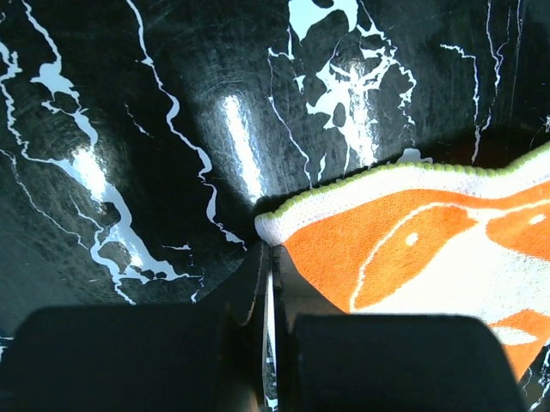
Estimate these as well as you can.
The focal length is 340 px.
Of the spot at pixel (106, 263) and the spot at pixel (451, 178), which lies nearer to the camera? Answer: The spot at pixel (106, 263)
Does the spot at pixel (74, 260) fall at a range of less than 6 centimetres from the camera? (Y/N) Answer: N
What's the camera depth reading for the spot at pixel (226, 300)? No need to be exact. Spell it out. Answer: Eight centimetres
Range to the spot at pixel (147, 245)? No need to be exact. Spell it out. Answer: Thirteen centimetres
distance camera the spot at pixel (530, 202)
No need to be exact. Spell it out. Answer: Seventeen centimetres
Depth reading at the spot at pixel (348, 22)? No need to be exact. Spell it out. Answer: Thirteen centimetres
